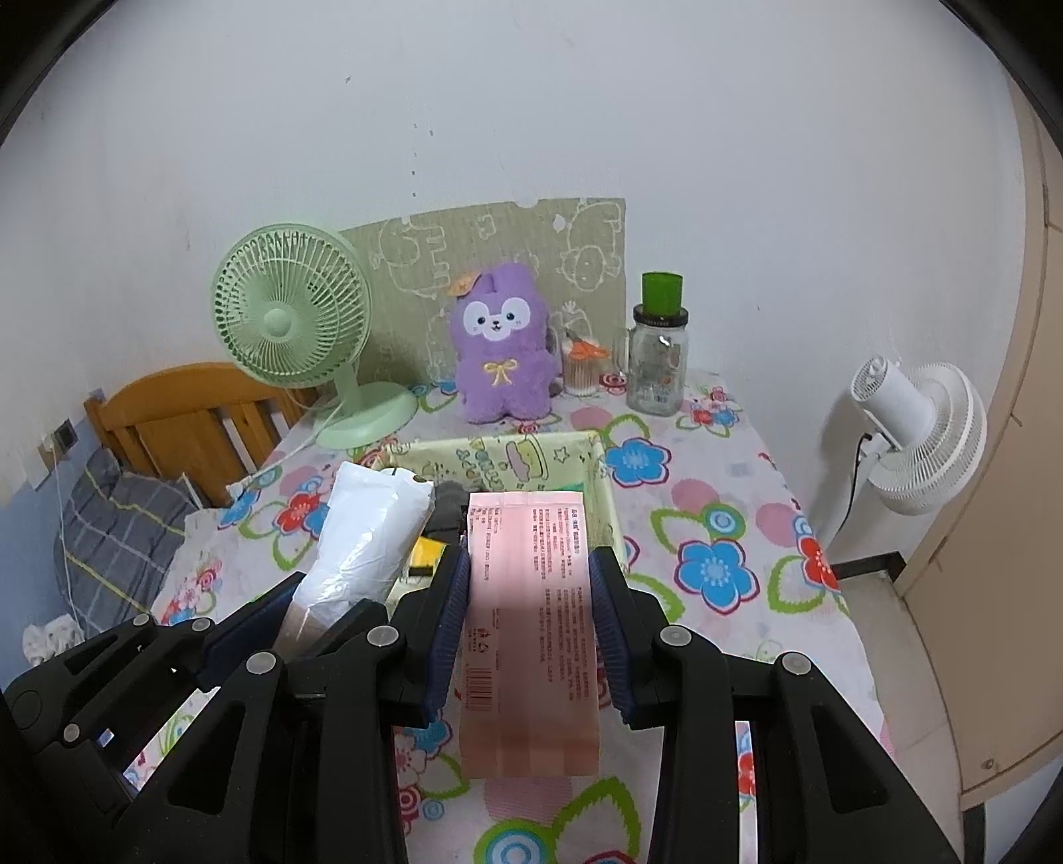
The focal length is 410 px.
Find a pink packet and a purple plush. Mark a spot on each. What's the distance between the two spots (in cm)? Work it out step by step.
Pink packet: pixel (529, 709), depth ≈ 9.7 cm
Purple plush: pixel (507, 370), depth ≈ 52.2 cm
Offset across the image ≈ 18.1 cm
Depth offset = 52.2 - 9.7 = 42.5 cm
Total distance = sqrt(offset across the image^2 + depth offset^2) = sqrt(18.1^2 + 42.5^2) = 46.2 cm
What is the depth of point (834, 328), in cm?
56.0
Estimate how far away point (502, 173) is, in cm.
47.8
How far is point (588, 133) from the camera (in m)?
0.43
